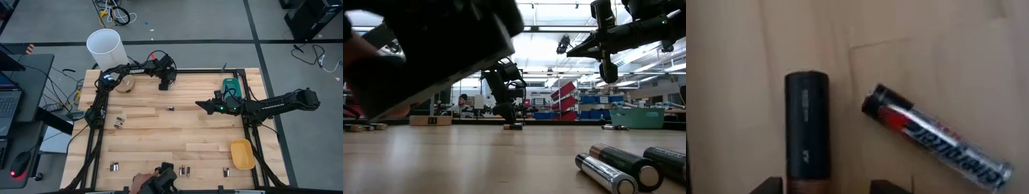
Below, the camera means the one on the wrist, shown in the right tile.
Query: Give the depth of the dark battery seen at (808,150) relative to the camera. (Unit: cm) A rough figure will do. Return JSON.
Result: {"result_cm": 10}
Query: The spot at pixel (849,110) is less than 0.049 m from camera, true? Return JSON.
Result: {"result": false}
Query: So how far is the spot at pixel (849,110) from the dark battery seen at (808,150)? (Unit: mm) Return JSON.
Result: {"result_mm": 20}
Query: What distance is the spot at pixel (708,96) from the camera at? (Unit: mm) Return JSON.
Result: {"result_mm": 119}
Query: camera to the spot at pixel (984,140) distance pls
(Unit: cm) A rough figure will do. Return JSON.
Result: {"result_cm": 11}
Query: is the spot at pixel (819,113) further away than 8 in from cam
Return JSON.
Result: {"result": false}
